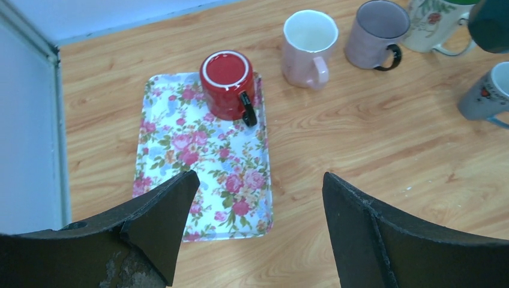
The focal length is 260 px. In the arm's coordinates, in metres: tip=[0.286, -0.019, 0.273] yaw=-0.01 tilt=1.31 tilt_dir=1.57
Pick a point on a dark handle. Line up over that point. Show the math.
Dark handle: pixel (249, 119)
Going straight down, the gripper lands at: (264, 228)
Error right in the image ≈ -0.022 m
Error up in the image ≈ 0.161 m
Image right, in the arm's axes = (cos(yaw), sin(yaw)) = (cos(-0.01), sin(-0.01)) = (1.000, -0.010)
Image up, in the arm's axes = (-sin(yaw), cos(yaw)) = (0.010, 1.000)
Move = error right × image right + error up × image up = -0.022 × (1.000, -0.010) + 0.161 × (0.010, 1.000) = (-0.020, 0.161) m
Target = tip + move = (0.286, -0.019) + (-0.020, 0.161) = (0.266, 0.142) m
Distance to move = √((-0.020)² + 0.161²) = 0.162 m
Lined up before moving (within 0.02 m)? 0.162 ≥ 0.02, so no
